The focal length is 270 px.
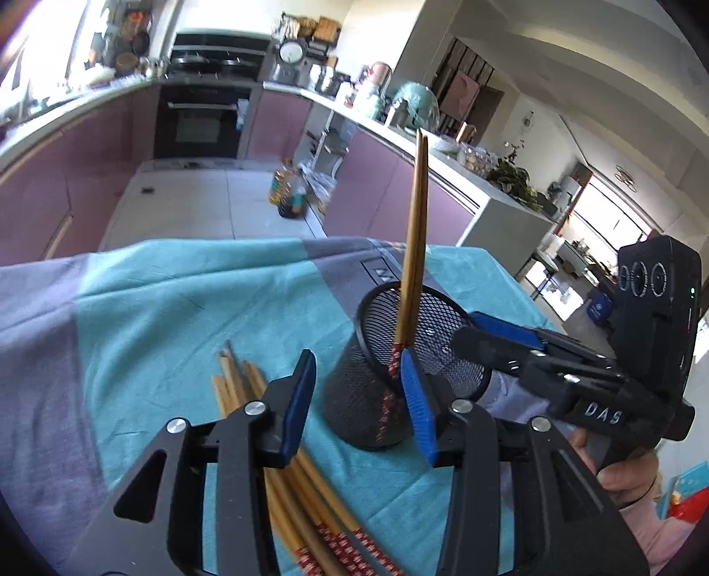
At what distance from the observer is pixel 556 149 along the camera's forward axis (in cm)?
402.7

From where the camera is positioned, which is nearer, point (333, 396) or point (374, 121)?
point (333, 396)

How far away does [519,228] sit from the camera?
81.6 centimetres

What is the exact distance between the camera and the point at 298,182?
163.9 cm

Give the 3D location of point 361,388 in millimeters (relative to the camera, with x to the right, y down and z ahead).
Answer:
(2, 55, 139)

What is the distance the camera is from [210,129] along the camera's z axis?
1655mm

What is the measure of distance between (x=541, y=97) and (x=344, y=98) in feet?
12.55

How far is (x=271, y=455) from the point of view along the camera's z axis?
0.204ft

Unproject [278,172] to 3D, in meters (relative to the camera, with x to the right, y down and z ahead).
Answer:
(-0.536, -0.774, 1.676)

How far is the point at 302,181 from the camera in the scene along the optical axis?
64.78 inches

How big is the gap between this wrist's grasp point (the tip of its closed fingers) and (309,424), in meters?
0.08

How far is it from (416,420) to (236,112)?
2.31 metres

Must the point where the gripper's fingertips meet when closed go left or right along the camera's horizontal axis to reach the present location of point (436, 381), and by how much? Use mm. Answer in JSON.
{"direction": "right", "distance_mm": 29}

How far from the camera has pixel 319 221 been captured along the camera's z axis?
1.63 meters

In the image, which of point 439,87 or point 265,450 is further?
point 439,87

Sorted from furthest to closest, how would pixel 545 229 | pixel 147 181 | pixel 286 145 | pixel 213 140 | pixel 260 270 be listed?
1. pixel 286 145
2. pixel 213 140
3. pixel 147 181
4. pixel 545 229
5. pixel 260 270

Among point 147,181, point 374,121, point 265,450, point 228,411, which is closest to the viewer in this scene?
point 265,450

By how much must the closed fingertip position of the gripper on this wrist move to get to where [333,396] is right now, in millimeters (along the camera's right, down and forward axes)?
(-15, 35, 33)

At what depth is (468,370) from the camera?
0.15m

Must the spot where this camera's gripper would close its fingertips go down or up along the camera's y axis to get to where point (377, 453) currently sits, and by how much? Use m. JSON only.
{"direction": "down", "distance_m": 0.081}

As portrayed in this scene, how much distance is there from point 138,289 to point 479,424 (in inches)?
9.47

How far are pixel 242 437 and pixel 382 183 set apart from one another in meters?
1.12

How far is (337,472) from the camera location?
147 millimetres

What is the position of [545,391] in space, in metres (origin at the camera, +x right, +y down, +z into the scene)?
(0.091, 0.050, 0.102)

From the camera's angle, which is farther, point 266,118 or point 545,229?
point 266,118

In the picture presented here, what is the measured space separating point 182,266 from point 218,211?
1.59 m

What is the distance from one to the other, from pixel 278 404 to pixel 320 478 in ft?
0.32
